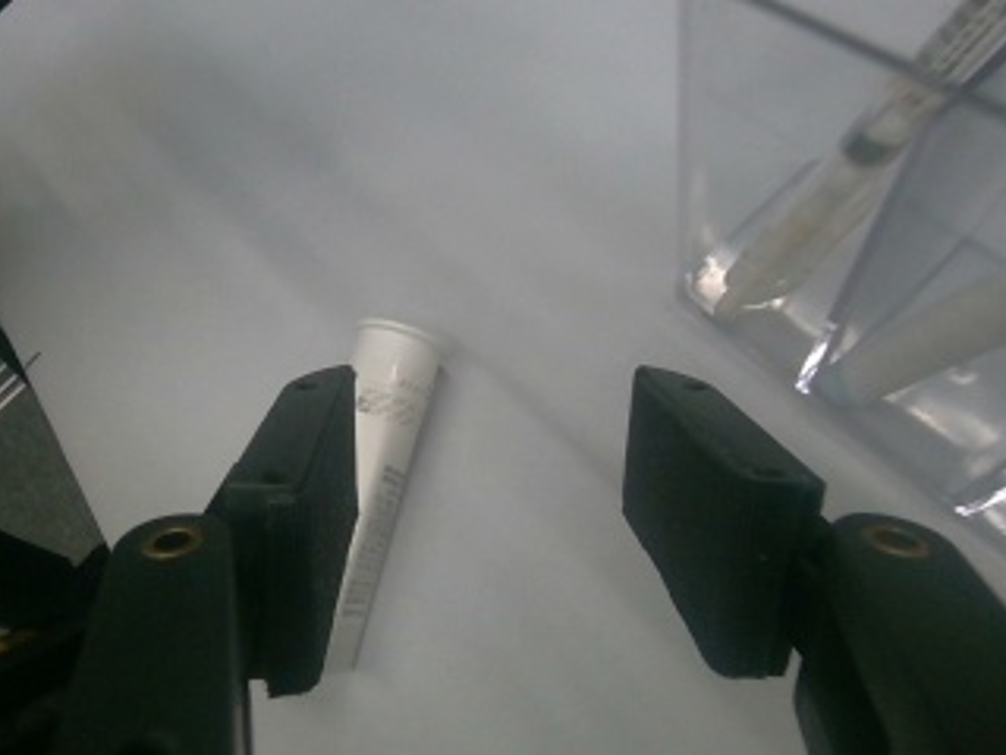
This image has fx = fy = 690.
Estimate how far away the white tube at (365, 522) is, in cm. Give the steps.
Physical size ≈ 9.0 cm
Endpoints: (336, 670), (405, 324)
Size in pixels = √((405 − 336)² + (670 − 324)²) = 353 px
Depth = focal length × physical size / size in pixels = 690 × 9.0 / 353 = 17.6 cm
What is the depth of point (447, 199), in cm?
22.0
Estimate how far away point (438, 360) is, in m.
0.198
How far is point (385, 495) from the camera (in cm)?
17.4
